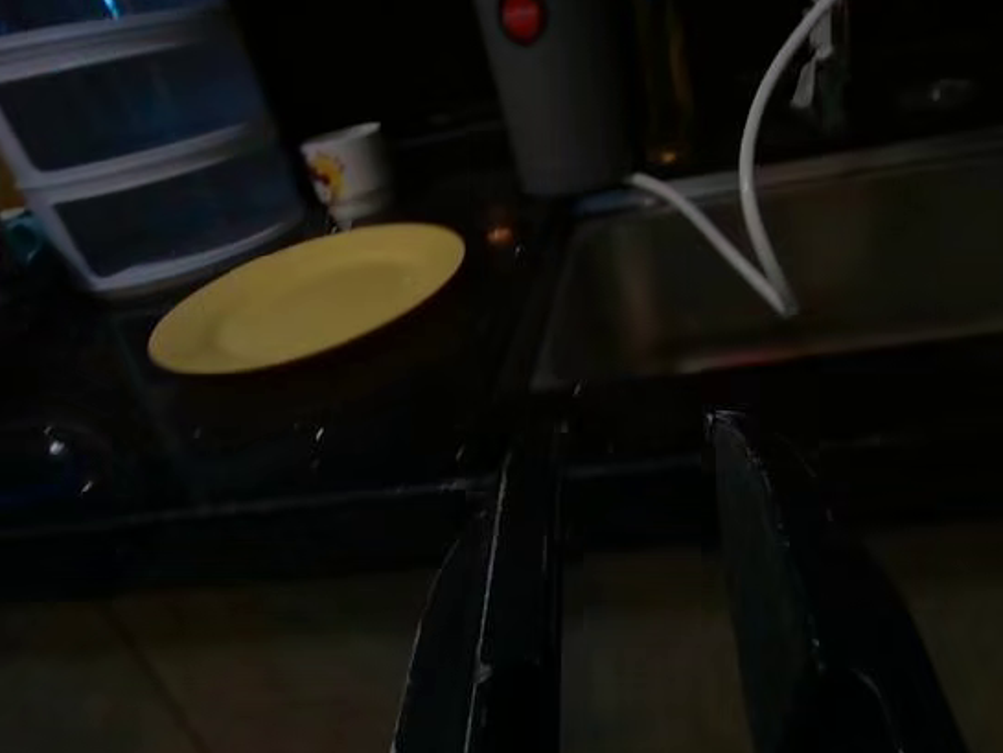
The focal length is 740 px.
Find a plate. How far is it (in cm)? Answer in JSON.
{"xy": [319, 293], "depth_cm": 55.4}
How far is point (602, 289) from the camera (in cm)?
67.7
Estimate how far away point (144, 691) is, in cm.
41.3
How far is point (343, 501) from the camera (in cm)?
30.6
